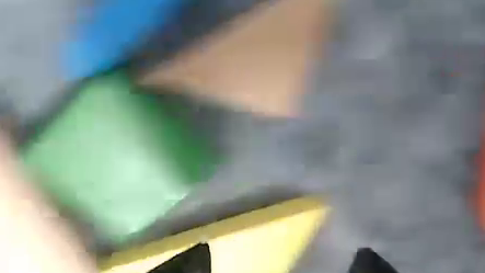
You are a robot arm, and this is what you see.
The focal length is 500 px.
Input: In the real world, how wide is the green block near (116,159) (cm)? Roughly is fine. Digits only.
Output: 4
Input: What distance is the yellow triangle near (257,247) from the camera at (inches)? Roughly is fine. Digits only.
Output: 6
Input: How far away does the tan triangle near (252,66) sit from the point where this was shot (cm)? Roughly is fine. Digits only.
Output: 11
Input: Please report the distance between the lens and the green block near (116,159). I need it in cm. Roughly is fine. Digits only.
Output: 13
